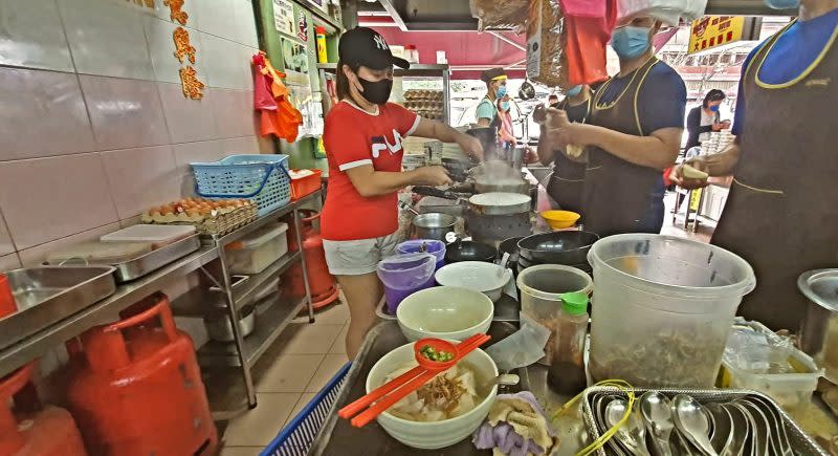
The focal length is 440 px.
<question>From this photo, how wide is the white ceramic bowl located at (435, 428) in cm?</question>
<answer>About 17.0 cm.</answer>
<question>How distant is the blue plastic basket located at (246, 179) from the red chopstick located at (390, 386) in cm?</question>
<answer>About 144.3 cm.</answer>
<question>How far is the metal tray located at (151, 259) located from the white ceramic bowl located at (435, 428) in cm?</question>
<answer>About 105.0 cm.</answer>
